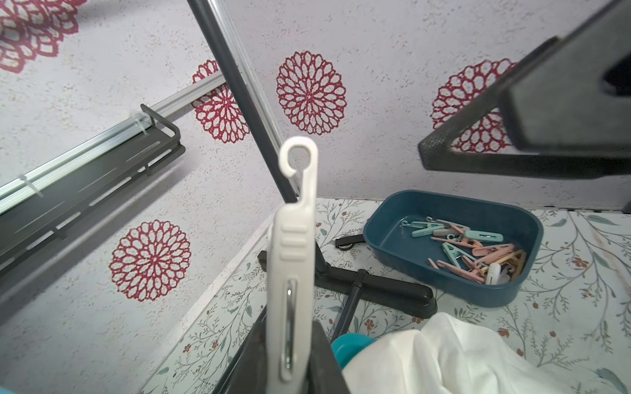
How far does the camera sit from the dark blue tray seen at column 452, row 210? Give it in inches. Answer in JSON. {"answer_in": 20}
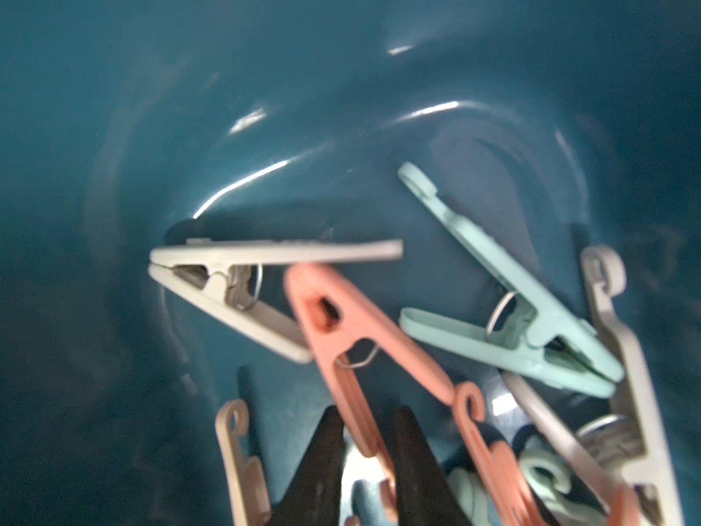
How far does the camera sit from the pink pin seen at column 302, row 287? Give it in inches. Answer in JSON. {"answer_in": 3}
